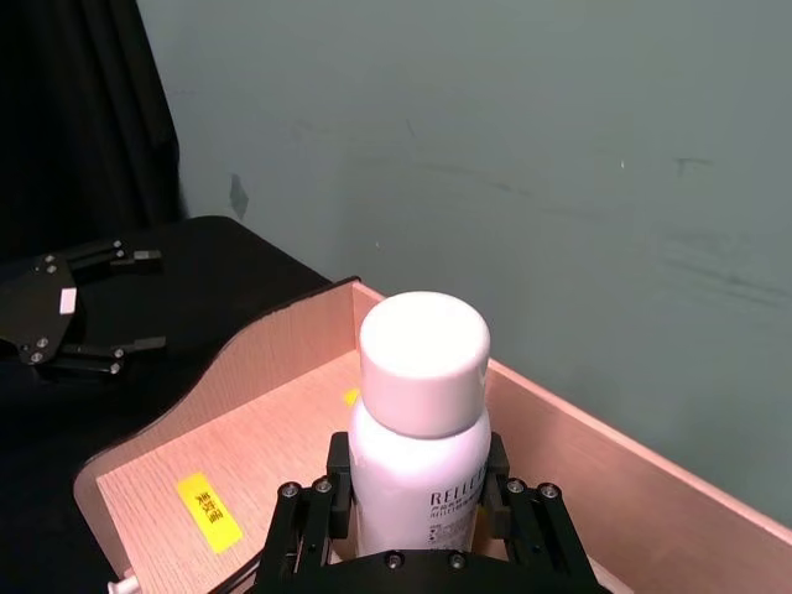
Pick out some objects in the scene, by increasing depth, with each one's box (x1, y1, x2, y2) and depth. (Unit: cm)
- wooden shelf: [75, 283, 792, 594], 29.0 cm
- black curtain: [0, 0, 182, 262], 81.5 cm

